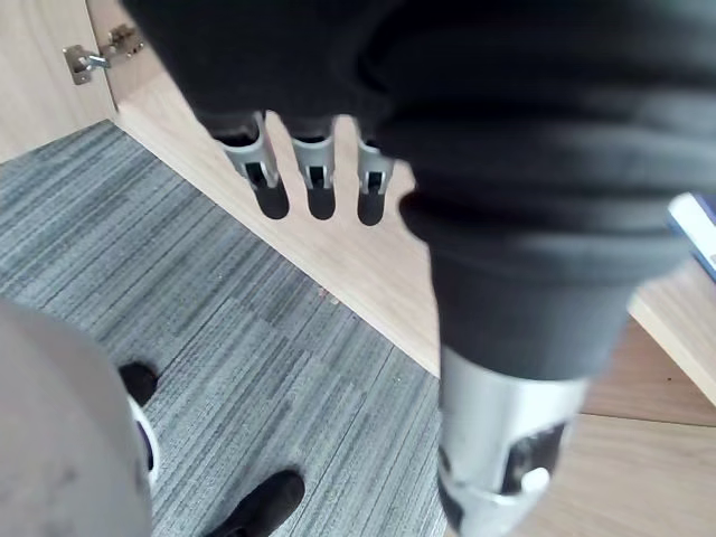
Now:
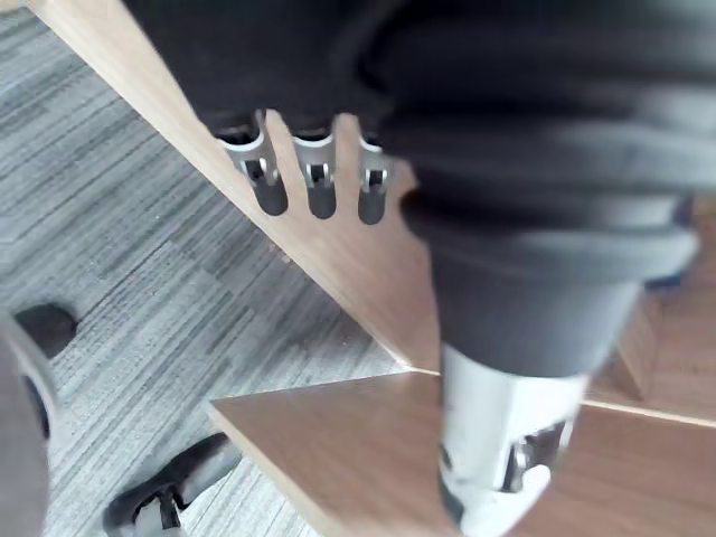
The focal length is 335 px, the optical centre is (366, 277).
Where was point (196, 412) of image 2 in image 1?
[263, 455]
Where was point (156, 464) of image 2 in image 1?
[229, 509]
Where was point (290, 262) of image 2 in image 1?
[338, 303]
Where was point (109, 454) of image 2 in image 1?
[187, 500]
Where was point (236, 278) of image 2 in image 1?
[290, 323]
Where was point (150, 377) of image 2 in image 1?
[220, 424]
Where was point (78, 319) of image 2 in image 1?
[158, 374]
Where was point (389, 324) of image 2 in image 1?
hidden
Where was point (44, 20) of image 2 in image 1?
[120, 127]
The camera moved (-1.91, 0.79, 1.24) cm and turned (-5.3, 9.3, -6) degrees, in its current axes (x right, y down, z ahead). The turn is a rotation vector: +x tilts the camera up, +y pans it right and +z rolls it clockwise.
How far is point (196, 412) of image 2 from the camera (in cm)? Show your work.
Same point in image 1: (263, 455)
Lens distortion: small
Without the rotation = (263, 455) rotated by (5.3, -9.3, 6) degrees = (188, 413)
Shift in x = 188 - 196 = -8 px, too small to triangulate
Estimated depth ~ 51.1 cm
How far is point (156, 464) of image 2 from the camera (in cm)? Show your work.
Same point in image 1: (229, 509)
Lens distortion: small
Without the rotation = (229, 509) rotated by (5.3, -9.3, 6) degrees = (147, 465)
Shift in x = 147 - 156 = -9 px, too small to triangulate
Estimated depth ~ 47.7 cm
